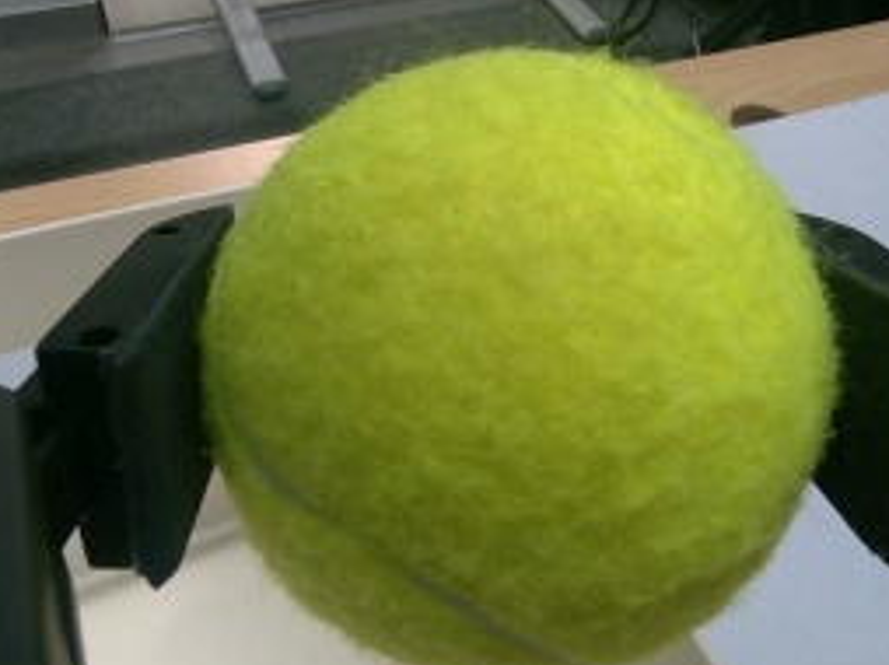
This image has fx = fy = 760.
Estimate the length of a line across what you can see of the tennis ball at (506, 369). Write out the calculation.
Actual span: about 5.5 cm
Endpoints: (217, 456), (817, 276)
Span in the image = sqrt((817 - 217)^2 + (456 - 276)^2) = 626 px
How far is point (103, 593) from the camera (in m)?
0.26
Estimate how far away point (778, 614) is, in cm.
28.4
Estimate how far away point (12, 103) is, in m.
1.49
